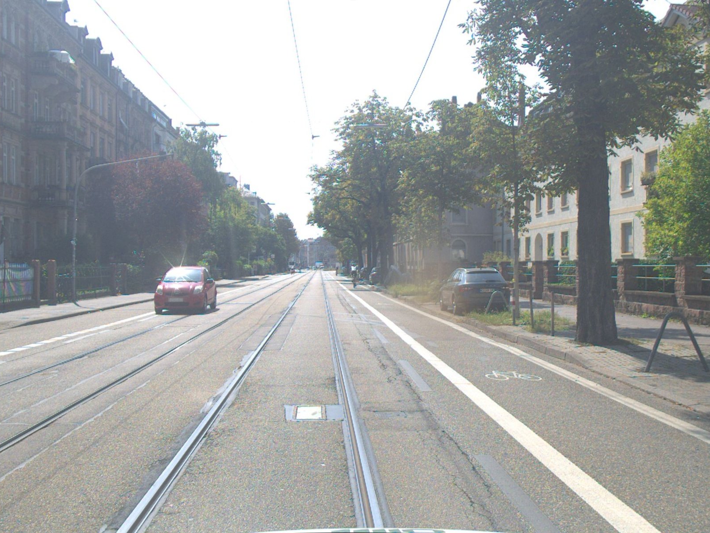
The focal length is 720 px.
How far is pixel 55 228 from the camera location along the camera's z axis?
44618 millimetres

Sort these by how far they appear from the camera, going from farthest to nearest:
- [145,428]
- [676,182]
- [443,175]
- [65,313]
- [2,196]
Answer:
[2,196] → [443,175] → [65,313] → [676,182] → [145,428]

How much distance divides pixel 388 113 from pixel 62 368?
147ft

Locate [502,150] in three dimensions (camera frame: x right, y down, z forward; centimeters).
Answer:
(382, -285, 1848)

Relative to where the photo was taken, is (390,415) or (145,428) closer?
(145,428)

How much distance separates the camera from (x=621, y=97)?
13.1 m

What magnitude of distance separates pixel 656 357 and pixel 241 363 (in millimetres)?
6347

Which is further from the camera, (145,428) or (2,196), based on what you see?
(2,196)

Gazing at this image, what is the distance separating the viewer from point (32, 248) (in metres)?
41.1

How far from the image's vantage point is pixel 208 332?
56.5ft

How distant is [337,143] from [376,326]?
3613 centimetres

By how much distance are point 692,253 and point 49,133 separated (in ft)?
114

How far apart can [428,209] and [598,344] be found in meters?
20.5

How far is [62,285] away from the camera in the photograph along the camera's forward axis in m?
29.1

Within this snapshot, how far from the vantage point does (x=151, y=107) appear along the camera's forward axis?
233 ft

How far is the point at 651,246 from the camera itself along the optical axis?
23440mm

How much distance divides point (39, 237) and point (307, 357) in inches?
1401

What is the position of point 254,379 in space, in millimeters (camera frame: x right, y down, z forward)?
(-1365, 1471, 9773)

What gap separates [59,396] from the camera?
826 cm

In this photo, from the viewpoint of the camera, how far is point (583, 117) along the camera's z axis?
41.4ft

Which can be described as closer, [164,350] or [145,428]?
[145,428]

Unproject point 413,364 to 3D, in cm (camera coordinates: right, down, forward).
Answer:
(92, 148, 1135)

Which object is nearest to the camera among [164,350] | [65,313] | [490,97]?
[164,350]
